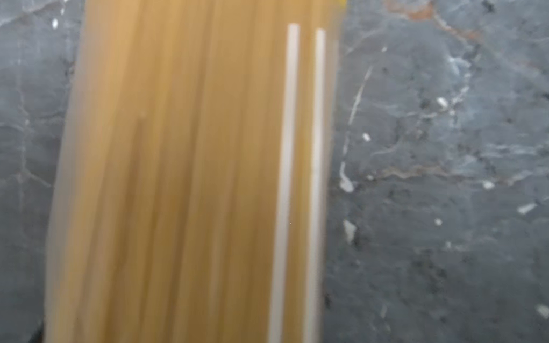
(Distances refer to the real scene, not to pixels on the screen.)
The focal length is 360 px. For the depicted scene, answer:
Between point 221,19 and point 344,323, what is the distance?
84mm

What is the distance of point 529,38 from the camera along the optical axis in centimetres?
14.2

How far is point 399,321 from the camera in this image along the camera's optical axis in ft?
0.39

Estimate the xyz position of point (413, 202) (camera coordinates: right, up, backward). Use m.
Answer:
(0.038, -0.007, -0.124)

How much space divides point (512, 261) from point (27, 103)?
0.15m

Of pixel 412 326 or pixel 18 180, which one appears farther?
pixel 412 326

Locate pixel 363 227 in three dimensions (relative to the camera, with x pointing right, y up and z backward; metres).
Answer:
(0.023, -0.014, -0.119)

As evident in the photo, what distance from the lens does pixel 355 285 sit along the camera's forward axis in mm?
117

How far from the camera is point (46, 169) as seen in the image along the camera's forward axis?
93mm

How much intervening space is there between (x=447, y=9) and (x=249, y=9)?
0.276 ft

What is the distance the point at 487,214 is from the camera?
13.0cm

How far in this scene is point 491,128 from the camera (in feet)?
0.44

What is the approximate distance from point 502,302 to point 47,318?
12.1 cm

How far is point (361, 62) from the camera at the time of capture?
4.93 inches

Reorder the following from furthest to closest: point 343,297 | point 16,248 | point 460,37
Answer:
point 460,37
point 343,297
point 16,248

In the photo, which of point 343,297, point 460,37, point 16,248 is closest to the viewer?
point 16,248

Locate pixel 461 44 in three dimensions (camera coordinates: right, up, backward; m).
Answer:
(0.058, 0.040, -0.135)

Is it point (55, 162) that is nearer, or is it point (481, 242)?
point (55, 162)

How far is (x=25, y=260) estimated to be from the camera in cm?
9.0

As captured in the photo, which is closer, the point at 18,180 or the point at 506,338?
the point at 18,180

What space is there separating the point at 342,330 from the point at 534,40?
107 mm

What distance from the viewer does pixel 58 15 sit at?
0.10m

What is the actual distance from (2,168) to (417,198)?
0.405 ft
